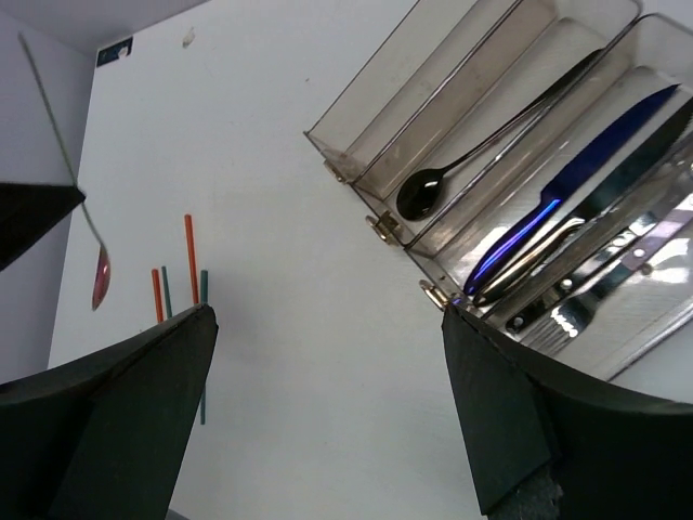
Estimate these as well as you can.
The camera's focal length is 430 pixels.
### At what distance from the camera does the spot at <495, 47> appear (cm)? Roughly is fine.
34cm

### Along the camera's depth axis, how much farther is the spot at <156, 216> than the spot at <164, 456> (cm)? Roughly is fine.
51cm

### I want to know how far the spot at <64, 26> is from the camera. Measure in cm. Roughly is fine.
73cm

### So how far is the spot at <151, 346> from the spot at <495, 47> (cm)? Roughly is fine.
35cm

### Can you tell if the spot at <626, 280> is closer to the camera than the spot at <151, 346>? Answer yes or no.
no

